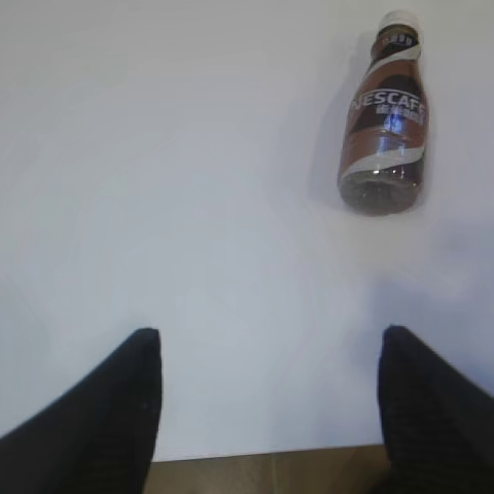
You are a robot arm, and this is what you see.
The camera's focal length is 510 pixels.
- how far till the fingertips are even with the coffee bottle
(in cm) No need to be exact. Answer in a sentence.
- Counting only the direction the gripper points, the coffee bottle is ahead of the jaw tips by 25 cm.
- How far to the side of the end effector does the coffee bottle lie? (in cm) No need to be exact. Answer in a sentence.
- The sideways correction needed to align the end effector with the coffee bottle is 8 cm right.
- wrist view, fingers at the coffee bottle, up or down? Answer in a sentence.
- In image space, the end effector points at the coffee bottle after moving up.
